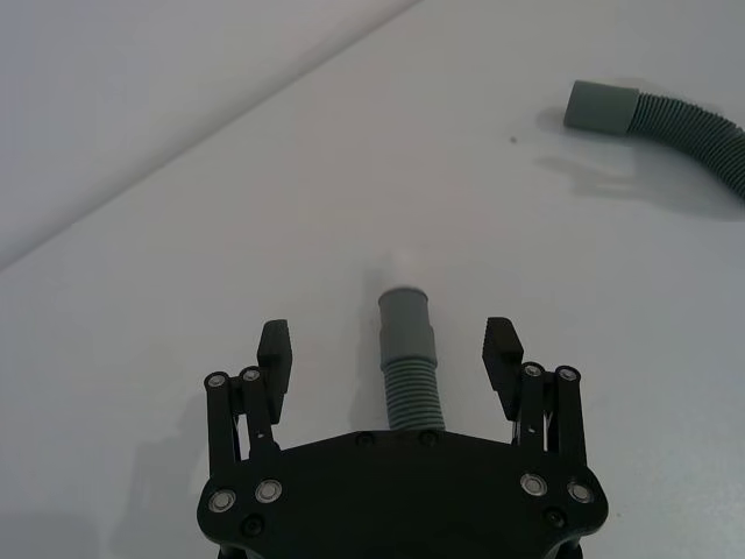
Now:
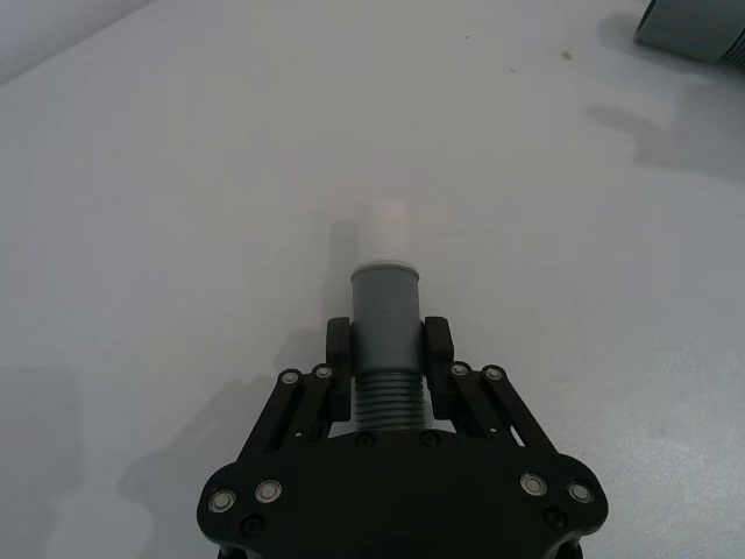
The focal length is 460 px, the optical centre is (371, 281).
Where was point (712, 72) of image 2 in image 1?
[626, 140]
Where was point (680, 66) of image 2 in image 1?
[601, 139]
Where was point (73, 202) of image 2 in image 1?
[157, 275]
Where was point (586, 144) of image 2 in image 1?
[531, 201]
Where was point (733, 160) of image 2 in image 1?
[648, 201]
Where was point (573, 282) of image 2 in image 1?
[527, 300]
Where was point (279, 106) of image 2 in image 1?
[302, 197]
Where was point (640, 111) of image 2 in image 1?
[573, 173]
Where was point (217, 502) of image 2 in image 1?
on the gripper
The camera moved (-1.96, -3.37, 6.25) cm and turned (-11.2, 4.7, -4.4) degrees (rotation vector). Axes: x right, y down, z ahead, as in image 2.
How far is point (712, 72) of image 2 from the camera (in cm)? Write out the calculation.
Same point in image 1: (626, 140)
Lens distortion: small
With the camera's turn undone = (626, 140) rotated by (11.2, -4.7, 4.4) degrees = (610, 63)
Parallax in x = 610 - 712 = -102 px
Pixels from centre = 610 - 371 = 239 px
Depth = (focal length · move right - pixels from centre · move ahead) / parallax = (460 · (-1.96) - 239 · 6.25) / (-102) = (-901.6 - 1493.75) / (-102) = -2395.35 / (-102) = 23.5 cm
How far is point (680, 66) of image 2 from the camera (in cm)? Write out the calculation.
Same point in image 1: (601, 139)
Lens distortion: small
With the camera's turn undone = (601, 139) rotated by (11.2, -4.7, 4.4) degrees = (585, 59)
Parallax in x = 585 - 680 = -95 px
Pixels from centre = 585 - 371 = 214 px
Depth = (focal length · move right - pixels from centre · move ahead) / parallax = (460 · (-1.96) - 214 · 6.25) / (-95) = (-901.6 - 1337.5) / (-95) = -2239.1 / (-95) = 23.6 cm
